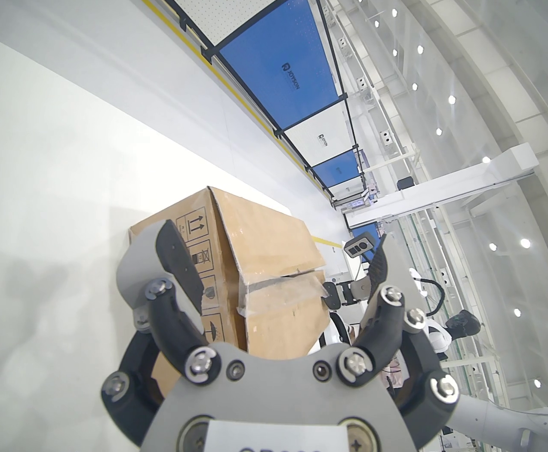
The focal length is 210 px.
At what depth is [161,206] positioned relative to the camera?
0.359 metres

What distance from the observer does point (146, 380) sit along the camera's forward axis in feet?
0.231

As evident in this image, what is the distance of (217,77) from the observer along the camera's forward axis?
81.06 inches

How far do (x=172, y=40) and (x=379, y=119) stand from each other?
5.590 meters

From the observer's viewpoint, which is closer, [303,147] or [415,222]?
[303,147]

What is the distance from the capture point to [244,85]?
2394 millimetres

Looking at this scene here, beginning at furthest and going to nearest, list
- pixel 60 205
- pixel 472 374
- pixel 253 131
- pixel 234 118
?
pixel 472 374
pixel 253 131
pixel 234 118
pixel 60 205

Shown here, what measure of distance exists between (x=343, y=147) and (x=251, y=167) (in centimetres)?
242.2

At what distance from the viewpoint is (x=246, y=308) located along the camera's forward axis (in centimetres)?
20.0

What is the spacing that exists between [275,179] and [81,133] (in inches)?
96.80

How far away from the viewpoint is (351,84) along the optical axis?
17.166 ft

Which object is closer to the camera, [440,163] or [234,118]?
[234,118]

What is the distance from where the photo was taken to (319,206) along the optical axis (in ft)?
14.699

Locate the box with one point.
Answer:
(266, 256)

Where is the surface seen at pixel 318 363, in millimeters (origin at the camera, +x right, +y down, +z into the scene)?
(13, 42, 61)

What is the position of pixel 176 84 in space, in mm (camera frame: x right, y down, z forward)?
(-717, -1035, 1472)

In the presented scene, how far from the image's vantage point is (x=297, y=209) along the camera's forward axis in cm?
315.9

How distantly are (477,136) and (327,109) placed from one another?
3640 mm
